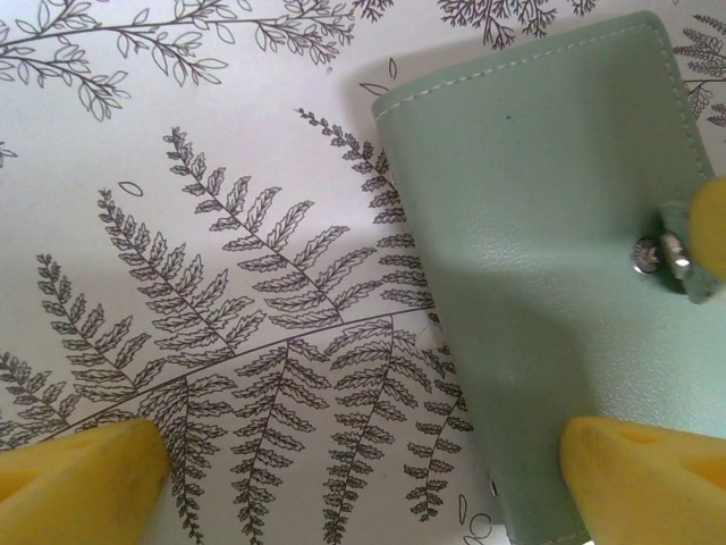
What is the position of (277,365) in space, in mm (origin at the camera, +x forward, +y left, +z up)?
(99, 20, -20)

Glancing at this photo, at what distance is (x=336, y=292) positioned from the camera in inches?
3.99

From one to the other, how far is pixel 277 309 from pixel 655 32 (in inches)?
4.13

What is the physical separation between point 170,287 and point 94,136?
0.036 meters

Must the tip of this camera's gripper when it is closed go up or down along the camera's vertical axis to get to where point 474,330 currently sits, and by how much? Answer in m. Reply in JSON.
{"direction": "up", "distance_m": 0.022}

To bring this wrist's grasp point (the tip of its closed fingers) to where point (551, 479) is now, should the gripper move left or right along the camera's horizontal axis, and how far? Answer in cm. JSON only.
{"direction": "right", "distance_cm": 3.8}

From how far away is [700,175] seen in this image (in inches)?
3.89

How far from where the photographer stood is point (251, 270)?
0.323 ft

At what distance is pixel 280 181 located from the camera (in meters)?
0.100

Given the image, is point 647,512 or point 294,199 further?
point 294,199

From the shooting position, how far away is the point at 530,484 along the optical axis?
9.3cm

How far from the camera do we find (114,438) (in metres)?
0.076

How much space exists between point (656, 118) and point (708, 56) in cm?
4.7

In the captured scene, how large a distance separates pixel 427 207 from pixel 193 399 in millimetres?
65

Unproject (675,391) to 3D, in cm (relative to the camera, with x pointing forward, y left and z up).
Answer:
(9.6, -6.8, -2.6)

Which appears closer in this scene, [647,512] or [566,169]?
[647,512]

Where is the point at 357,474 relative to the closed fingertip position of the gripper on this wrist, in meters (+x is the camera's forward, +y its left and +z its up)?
(0.007, 0.004, -0.012)

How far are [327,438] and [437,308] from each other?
3.9cm

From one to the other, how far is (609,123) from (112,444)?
0.116 meters

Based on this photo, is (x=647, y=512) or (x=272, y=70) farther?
(x=272, y=70)

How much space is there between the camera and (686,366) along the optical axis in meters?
0.096

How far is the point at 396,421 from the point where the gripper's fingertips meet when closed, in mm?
10

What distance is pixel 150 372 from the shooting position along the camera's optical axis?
0.308 ft

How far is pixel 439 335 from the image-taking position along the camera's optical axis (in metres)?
0.105

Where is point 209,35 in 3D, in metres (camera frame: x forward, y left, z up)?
(0.098, 0.035, 0.053)
